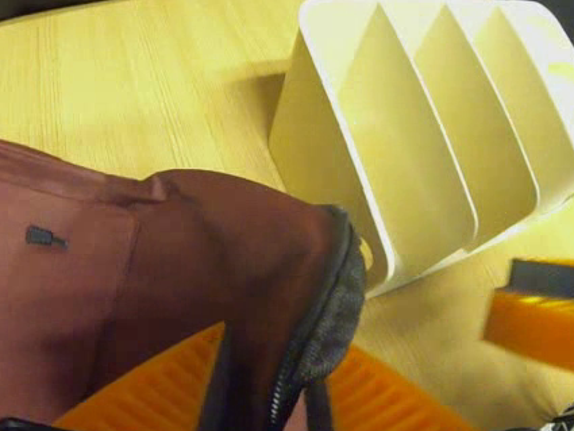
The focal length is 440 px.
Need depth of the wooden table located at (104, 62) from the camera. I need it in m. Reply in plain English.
Relative to the camera, the wooden table located at (104, 62) sits at a depth of 0.485 m.
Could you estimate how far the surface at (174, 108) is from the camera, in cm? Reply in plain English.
The range from the camera to the surface at (174, 108) is 47.6 cm.
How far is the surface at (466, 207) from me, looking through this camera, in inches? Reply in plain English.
Along the camera's viewing axis, the surface at (466, 207) is 13.1 in out.
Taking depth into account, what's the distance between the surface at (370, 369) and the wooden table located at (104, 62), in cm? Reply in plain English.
distance from the surface at (370, 369) to the wooden table located at (104, 62) is roughly 52.2 cm
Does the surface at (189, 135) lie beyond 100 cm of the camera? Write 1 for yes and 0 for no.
0
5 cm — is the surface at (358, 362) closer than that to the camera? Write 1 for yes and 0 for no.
0
